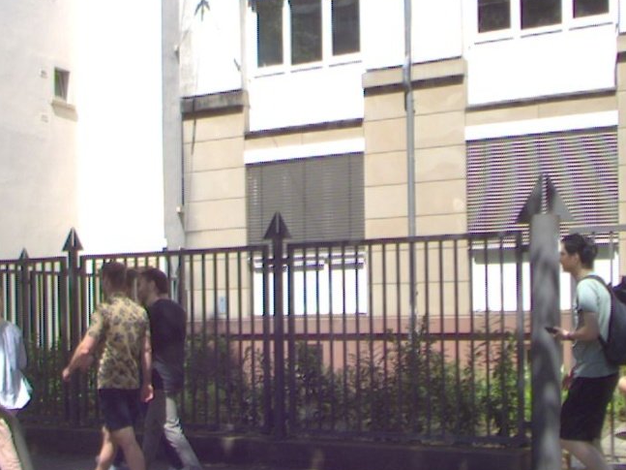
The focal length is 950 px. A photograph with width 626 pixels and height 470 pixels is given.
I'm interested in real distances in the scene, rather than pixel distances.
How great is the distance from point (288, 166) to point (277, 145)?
0.38 meters

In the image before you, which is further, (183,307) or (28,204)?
(28,204)

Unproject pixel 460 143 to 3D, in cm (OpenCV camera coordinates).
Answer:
(216, -127, 1429)

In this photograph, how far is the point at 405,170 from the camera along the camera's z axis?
47.9 feet

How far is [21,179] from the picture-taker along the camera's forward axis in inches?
912

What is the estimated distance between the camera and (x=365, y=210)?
14.9 meters

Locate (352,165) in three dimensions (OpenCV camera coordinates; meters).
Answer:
(0.61, -1.03, 15.09)

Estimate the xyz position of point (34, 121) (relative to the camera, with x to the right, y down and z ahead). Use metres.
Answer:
(-6.93, -2.69, 23.67)

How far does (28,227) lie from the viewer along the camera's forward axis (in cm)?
2322

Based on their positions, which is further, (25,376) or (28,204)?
(28,204)

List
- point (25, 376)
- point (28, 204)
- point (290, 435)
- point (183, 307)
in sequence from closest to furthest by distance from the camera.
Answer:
1. point (25, 376)
2. point (183, 307)
3. point (290, 435)
4. point (28, 204)

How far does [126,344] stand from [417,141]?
27.8ft

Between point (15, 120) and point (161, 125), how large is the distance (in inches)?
139

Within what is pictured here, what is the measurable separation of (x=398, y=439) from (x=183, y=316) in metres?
2.17

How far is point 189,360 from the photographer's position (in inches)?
304

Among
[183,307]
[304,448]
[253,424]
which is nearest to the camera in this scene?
[183,307]

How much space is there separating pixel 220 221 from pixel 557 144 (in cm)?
563

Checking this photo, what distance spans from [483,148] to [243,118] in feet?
13.5

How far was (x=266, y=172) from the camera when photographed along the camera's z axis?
15826 millimetres

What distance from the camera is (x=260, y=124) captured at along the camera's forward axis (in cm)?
1605

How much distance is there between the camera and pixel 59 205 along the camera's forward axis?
79.7 ft

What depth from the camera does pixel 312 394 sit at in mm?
8955
